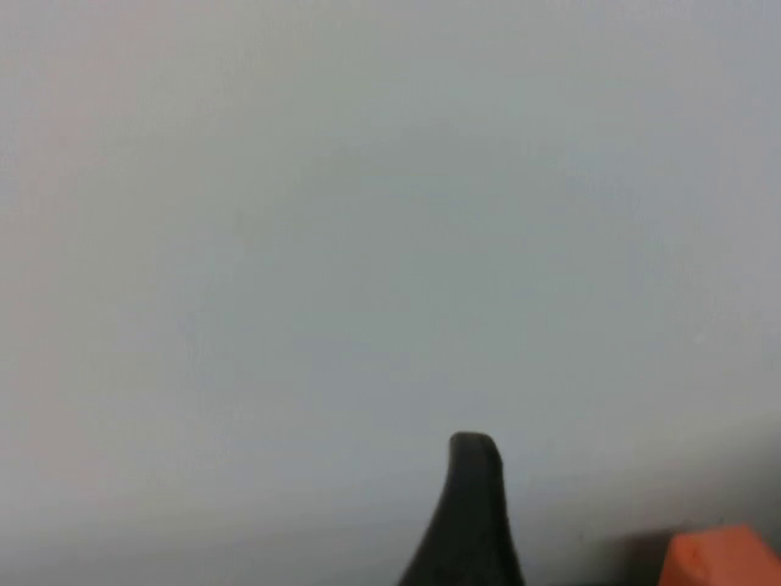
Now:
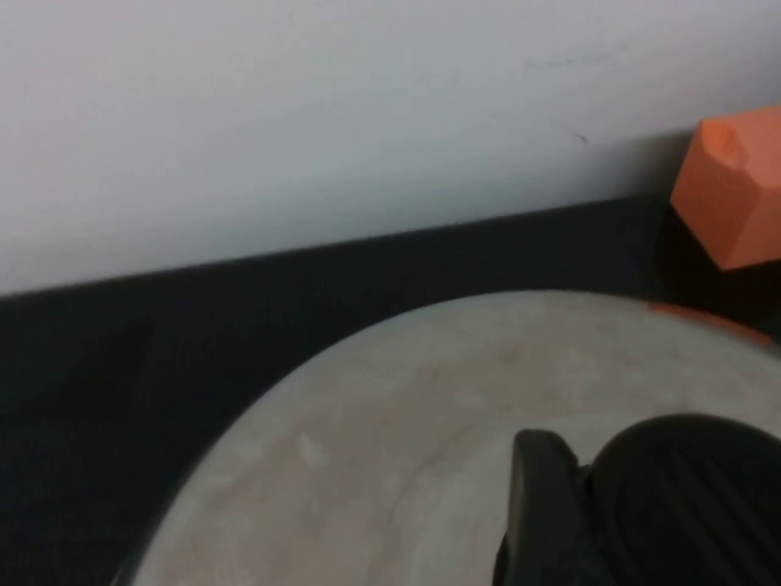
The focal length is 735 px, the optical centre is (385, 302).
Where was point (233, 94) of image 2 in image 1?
[305, 482]
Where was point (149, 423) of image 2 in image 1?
out of view
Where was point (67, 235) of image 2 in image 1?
out of view
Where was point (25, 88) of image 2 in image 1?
[148, 478]
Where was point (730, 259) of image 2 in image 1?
out of view
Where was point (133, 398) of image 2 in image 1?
out of view
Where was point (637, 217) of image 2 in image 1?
out of view
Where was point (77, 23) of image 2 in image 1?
[199, 435]
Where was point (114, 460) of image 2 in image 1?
out of view
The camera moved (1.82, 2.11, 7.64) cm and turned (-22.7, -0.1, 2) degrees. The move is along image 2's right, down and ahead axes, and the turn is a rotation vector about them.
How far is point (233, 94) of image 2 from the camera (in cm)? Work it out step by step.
Same point in image 1: (305, 482)
Lens distortion: small
Without the rotation = (305, 482) rotated by (22.7, 0.1, -2) degrees = (309, 189)
Shift in y = 189 - 94 = 95 px
Pixels from centre = 189 - 302 = -113 px
Depth = (focal length * move down - pixels from centre * move ahead) / shift = (735 * 2.11 - (-113) * 7.64) / 95 = (1550.85 - (-863.32)) / 95 = 2414.17 / 95 = 25.4 cm
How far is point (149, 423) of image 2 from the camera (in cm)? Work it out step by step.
Same point in image 1: out of view, so can't triangulate
Depth by eye: about 25.8 cm
